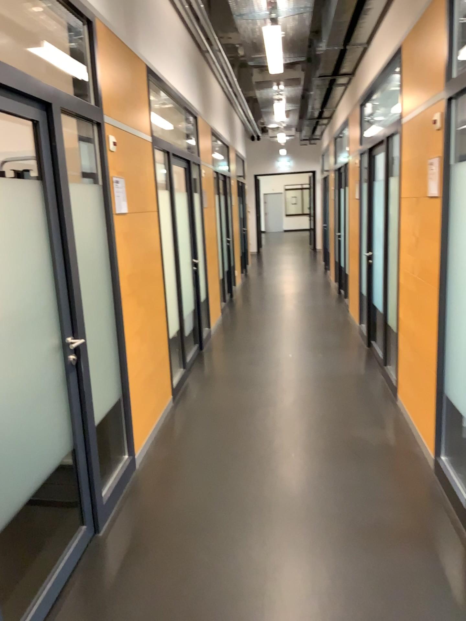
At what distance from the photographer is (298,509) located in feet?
8.99

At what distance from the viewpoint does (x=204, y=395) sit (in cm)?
448

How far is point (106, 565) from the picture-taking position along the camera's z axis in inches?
93.2

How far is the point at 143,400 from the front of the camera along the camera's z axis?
11.0 ft

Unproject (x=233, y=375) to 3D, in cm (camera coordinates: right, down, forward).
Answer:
(1, 69, 493)

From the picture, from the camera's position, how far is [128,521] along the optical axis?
270 centimetres

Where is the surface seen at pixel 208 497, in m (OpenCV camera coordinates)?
(-0.13, 1.08, 2.90)

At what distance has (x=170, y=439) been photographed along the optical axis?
3658 mm

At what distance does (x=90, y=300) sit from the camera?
269 cm

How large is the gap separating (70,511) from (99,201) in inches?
66.8

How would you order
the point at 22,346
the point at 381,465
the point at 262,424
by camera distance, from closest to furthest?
the point at 22,346, the point at 381,465, the point at 262,424

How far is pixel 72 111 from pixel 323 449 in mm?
2458

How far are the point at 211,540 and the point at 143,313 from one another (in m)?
1.47

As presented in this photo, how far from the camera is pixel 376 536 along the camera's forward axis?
250 cm

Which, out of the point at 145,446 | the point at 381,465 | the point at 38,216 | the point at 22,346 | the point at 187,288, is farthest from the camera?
the point at 187,288

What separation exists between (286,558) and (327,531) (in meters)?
0.29

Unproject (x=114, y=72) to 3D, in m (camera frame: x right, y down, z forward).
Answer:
(-0.72, -1.42, 3.19)

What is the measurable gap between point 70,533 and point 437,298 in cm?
234

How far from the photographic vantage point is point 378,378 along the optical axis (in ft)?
15.3

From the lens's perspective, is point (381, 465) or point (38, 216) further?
point (381, 465)

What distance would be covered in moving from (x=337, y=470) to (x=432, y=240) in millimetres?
1452

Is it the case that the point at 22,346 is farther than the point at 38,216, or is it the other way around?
the point at 38,216
